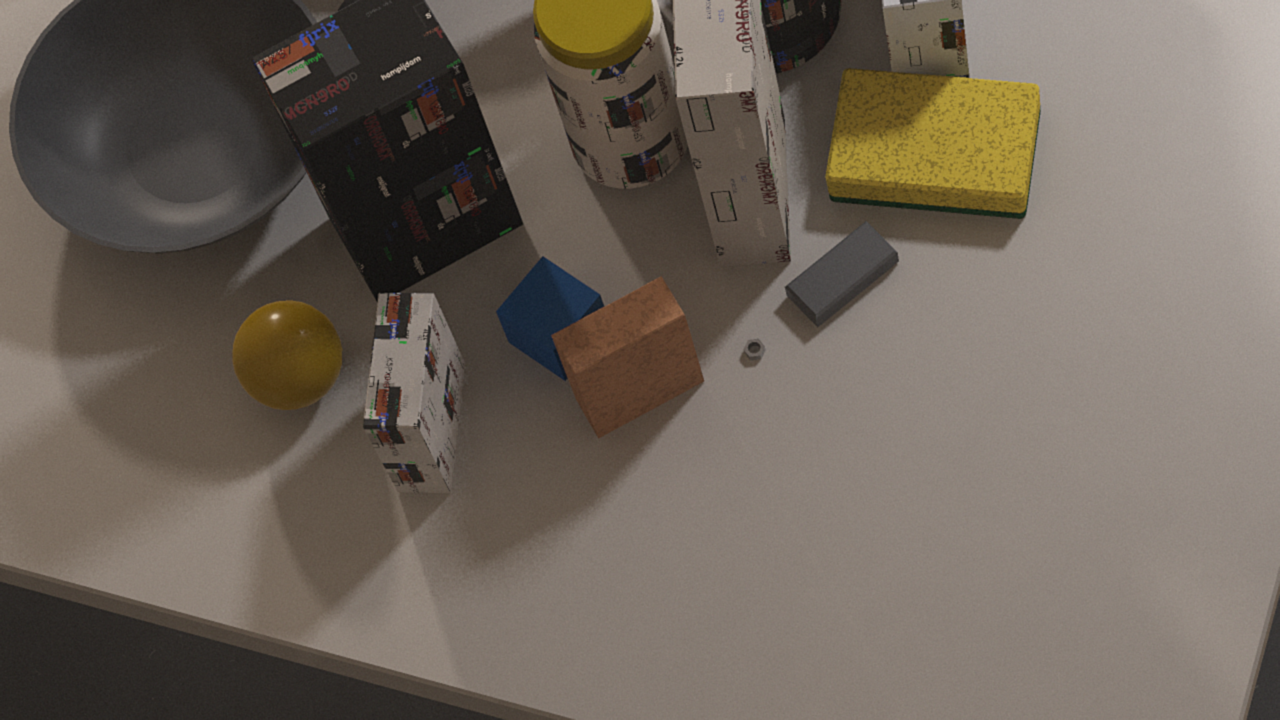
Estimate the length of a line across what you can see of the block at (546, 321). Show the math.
Physical size ≈ 4.8 cm
Edges: (526, 353), (575, 278)
Size in pixels = √((575 - 526)² + (353 - 278)²) = 90 px
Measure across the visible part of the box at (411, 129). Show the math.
Physical size ≈ 9.1 cm
Edges: (310, 180), (475, 98)
Size in pixels = √((475 - 310)² + (180 - 98)²) = 184 px
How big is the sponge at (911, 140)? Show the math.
Physical size ≈ 10.5 cm
Edges: (832, 133), (1034, 151)
Size in pixels = √((1034 - 832)² + (151 - 133)²) = 203 px
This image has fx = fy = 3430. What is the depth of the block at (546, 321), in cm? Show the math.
Depth = focal length × physical size / size in pixels = 3430 × 4.8 / 90 = 182.9 cm
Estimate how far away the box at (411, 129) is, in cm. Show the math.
Depth = focal length × physical size / size in pixels = 3430 × 9.1 / 184 = 169.6 cm
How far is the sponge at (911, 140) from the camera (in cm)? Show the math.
Depth = focal length × physical size / size in pixels = 3430 × 10.5 / 203 = 177.4 cm
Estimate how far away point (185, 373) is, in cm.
181.0
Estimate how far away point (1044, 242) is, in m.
1.773
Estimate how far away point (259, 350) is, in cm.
174.8
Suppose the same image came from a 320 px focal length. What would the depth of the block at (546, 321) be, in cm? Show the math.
Depth = focal length × physical size / size in pixels = 320 × 4.8 / 90 = 17.1 cm
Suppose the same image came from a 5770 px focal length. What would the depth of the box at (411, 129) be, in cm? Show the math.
Depth = focal length × physical size / size in pixels = 5770 × 9.1 / 184 = 285.4 cm
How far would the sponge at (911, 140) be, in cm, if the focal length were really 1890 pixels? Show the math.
Depth = focal length × physical size / size in pixels = 1890 × 10.5 / 203 = 97.8 cm
